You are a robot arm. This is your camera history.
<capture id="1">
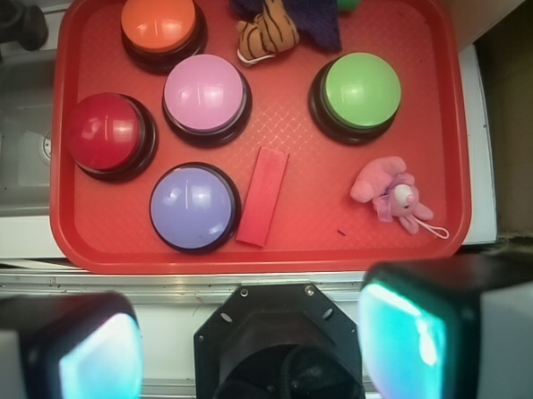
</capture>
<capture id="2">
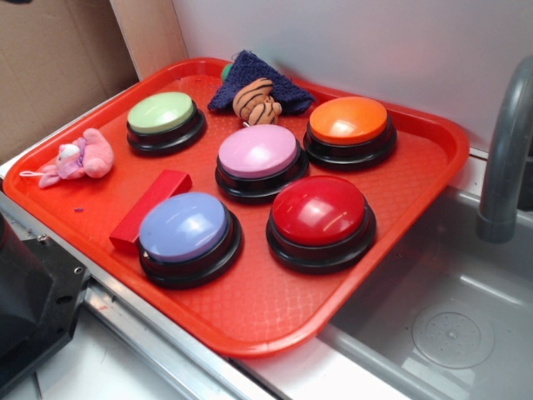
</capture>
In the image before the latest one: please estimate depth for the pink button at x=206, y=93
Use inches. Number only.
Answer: 10.1
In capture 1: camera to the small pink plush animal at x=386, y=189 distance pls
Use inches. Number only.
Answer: 10.7
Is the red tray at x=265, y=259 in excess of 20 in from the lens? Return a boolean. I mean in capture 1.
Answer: False
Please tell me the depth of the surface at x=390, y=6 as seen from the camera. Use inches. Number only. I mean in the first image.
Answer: 12.2
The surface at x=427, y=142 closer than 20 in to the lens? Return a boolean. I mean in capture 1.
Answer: True
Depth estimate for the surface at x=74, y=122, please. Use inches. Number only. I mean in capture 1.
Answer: 10.2
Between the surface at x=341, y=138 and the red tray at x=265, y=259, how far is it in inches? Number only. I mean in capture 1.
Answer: 5.4
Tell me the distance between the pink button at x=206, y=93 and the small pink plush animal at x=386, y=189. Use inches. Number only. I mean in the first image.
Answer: 7.2
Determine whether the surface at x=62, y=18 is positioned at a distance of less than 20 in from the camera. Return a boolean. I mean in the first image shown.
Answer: True
